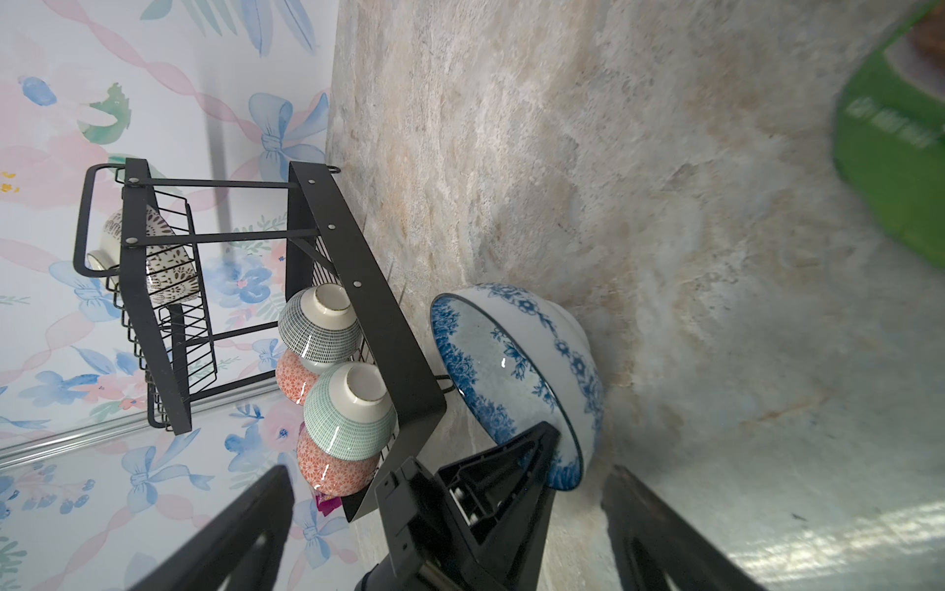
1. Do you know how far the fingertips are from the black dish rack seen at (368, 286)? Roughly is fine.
0.29 m
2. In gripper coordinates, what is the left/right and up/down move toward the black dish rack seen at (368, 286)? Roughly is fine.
left 0.10 m, then down 0.07 m
